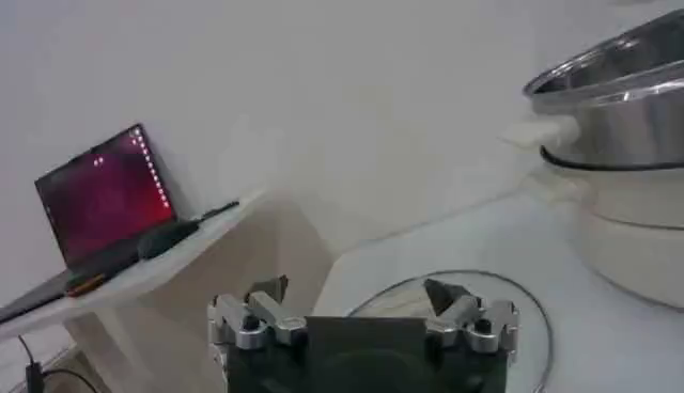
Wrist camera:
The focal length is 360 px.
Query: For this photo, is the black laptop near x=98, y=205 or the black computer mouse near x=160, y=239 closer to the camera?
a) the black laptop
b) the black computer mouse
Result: b
